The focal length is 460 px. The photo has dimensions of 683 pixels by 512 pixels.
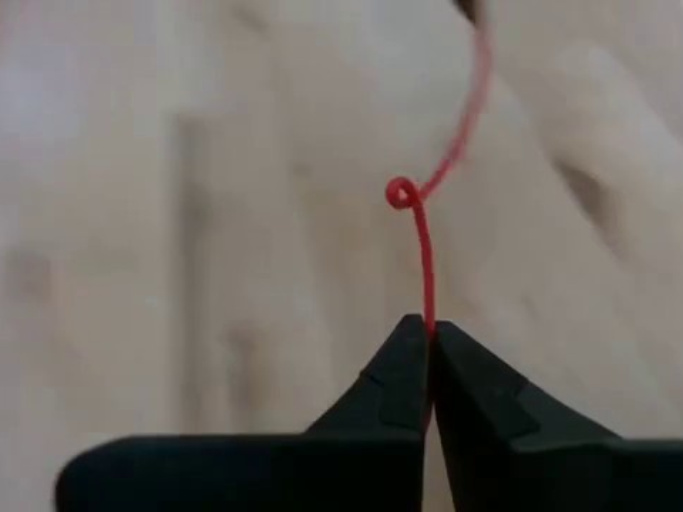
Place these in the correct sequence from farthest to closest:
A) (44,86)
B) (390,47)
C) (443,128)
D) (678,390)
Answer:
1. (44,86)
2. (390,47)
3. (443,128)
4. (678,390)

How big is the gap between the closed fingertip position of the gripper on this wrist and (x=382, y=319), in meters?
0.028

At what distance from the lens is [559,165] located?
5.94 inches

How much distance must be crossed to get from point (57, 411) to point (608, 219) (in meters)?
0.173

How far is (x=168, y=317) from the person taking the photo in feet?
0.482

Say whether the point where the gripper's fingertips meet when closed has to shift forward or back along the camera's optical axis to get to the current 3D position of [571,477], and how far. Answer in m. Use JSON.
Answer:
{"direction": "back", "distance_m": 0.066}

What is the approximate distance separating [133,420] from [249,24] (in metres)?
0.181

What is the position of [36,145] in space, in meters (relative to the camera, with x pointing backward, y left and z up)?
(-0.201, 0.125, 0.045)

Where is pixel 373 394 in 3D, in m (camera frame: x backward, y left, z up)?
(-0.068, -0.005, -0.021)

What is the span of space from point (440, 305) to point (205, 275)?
0.075 m

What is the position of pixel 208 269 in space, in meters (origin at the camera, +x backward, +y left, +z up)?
(-0.154, 0.042, -0.004)

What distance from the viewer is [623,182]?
143mm

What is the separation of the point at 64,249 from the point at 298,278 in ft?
0.281

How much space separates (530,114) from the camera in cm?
16.5

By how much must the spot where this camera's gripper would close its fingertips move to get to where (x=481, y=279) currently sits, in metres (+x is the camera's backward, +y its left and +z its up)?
(-0.027, -0.021, 0.012)

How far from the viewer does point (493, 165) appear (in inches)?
6.13

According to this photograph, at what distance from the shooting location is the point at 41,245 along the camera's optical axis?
17.2 cm

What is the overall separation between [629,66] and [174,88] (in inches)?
7.43

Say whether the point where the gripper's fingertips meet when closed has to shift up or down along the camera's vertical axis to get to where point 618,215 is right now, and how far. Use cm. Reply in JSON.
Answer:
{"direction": "up", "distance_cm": 3.2}

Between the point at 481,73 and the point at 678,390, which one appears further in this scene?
the point at 481,73

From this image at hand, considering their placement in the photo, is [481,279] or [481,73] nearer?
[481,279]

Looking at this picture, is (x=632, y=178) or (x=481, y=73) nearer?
(x=632, y=178)

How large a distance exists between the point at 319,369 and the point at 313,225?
0.049m

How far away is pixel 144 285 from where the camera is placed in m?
0.155

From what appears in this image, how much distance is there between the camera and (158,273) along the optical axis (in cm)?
15.6

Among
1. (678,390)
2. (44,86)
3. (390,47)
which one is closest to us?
(678,390)

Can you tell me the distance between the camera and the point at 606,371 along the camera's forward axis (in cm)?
11.4
